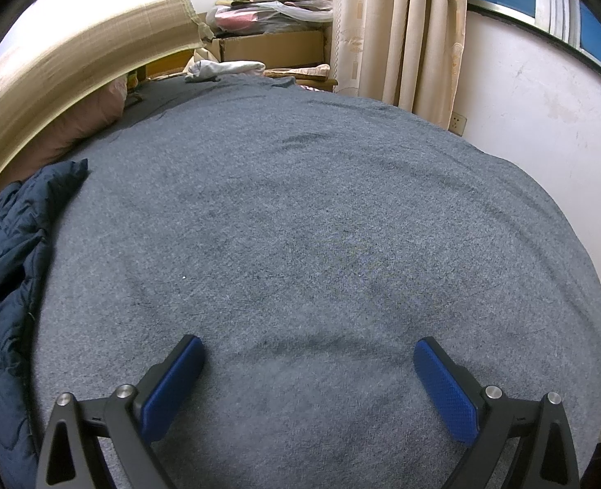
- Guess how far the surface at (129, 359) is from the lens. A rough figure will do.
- approx. 0.10 meters
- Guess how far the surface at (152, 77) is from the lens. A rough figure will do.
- approx. 1.09 meters
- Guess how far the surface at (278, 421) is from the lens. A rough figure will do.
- approx. 0.08 meters
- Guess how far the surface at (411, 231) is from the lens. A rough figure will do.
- approx. 0.16 meters
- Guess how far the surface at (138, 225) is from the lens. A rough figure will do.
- approx. 0.16 meters
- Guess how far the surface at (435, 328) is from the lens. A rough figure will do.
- approx. 0.11 meters
